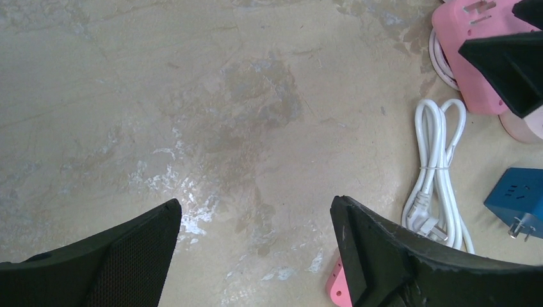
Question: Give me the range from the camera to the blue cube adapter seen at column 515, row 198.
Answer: 0.313 m

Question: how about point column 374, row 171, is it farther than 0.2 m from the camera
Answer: yep

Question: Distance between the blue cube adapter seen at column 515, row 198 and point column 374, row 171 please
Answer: 0.164 m

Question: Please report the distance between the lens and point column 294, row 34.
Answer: 0.304 m

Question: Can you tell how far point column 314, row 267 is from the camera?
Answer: 0.310 m

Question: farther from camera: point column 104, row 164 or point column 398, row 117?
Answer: point column 398, row 117

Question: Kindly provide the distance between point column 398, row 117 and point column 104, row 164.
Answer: 0.326 m

